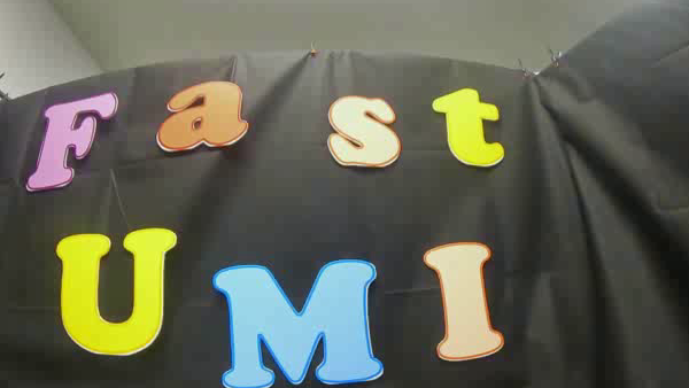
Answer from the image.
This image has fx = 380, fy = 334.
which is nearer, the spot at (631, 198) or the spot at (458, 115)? Looks like the spot at (631, 198).
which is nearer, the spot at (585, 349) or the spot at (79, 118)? Looks like the spot at (585, 349).
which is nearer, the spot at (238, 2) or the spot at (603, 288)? Looks like the spot at (603, 288).
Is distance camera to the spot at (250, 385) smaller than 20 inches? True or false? false
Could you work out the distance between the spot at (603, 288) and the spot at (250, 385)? The distance is about 33.7 inches.
